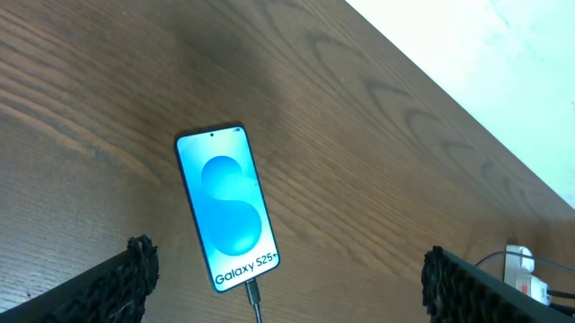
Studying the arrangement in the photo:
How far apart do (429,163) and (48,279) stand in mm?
504

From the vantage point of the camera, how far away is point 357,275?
0.378m

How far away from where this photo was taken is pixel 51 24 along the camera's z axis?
243mm

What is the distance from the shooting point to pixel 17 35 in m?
0.231

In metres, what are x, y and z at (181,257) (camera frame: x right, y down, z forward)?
(-0.101, 0.089, 0.273)

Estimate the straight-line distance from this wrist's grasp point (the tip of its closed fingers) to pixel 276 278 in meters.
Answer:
0.243

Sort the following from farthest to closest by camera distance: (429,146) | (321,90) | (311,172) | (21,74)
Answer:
(429,146) > (321,90) > (311,172) > (21,74)

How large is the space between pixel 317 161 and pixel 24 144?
28.1 cm

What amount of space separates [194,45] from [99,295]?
0.284 m

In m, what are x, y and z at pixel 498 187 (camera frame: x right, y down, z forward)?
(0.434, 0.053, 0.603)

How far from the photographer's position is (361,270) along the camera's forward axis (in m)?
0.383

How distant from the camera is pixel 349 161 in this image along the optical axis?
1.300ft

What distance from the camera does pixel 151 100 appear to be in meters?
0.277

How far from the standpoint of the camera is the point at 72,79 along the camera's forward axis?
9.68 inches

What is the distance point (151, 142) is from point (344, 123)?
24.4cm

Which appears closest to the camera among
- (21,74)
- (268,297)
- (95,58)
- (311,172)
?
(21,74)

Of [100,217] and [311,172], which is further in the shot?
[311,172]

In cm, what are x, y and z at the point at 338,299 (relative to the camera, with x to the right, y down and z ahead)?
(5.9, 16.9, 35.8)

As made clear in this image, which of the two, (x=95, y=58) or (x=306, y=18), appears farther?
(x=306, y=18)

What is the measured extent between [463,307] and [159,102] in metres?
0.283

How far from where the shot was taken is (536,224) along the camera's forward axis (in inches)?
26.67

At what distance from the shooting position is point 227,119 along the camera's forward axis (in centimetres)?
31.4

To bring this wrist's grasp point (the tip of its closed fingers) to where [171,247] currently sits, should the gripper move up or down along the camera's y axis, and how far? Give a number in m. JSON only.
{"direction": "down", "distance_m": 0.045}

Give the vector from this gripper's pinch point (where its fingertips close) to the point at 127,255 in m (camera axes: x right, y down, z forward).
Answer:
(-0.048, -0.006, -0.008)

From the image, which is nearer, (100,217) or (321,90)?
(100,217)

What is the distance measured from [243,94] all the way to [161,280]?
20.4 centimetres

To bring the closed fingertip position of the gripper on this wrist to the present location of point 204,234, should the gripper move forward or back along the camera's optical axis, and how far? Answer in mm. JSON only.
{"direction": "forward", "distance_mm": 182}
